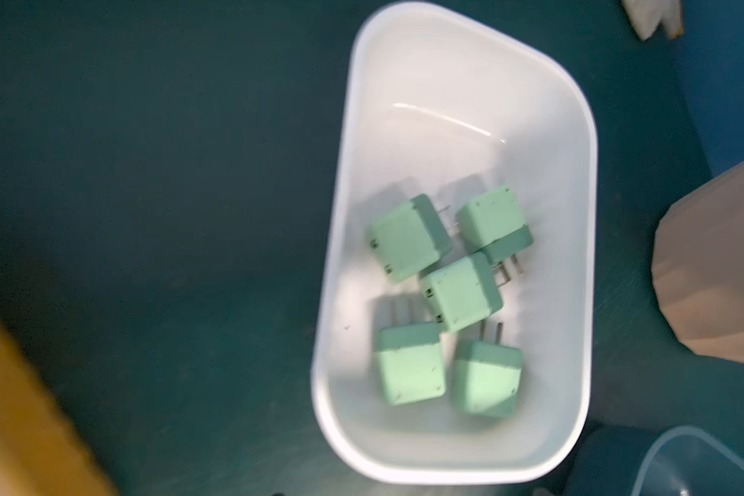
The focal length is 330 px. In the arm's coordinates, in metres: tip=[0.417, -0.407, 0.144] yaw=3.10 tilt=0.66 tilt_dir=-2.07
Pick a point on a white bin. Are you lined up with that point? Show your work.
White bin: pixel (455, 62)
Spot straight below the gripper: (350, 406)
Gap right in the image: about 0.059 m
Gap up in the image: about 0.205 m
Image right, in the arm's axes = (cos(yaw), sin(yaw)) = (cos(3.10), sin(3.10)) = (-0.999, 0.042)
Image up, in the arm's axes = (-sin(yaw), cos(yaw)) = (-0.042, -0.999)
Move = gap right * image right + gap up * image up = 0.059 * (-0.999, 0.042) + 0.205 * (-0.042, -0.999) = (-0.068, -0.202) m
Target = tip + move = (0.417, -0.407) + (-0.068, -0.202) = (0.349, -0.609) m
Length of the move = sqrt((-0.068)^2 + (-0.202)^2) = 0.213 m
Lined up (within 0.02 m)? 0.213 >= 0.02, so no
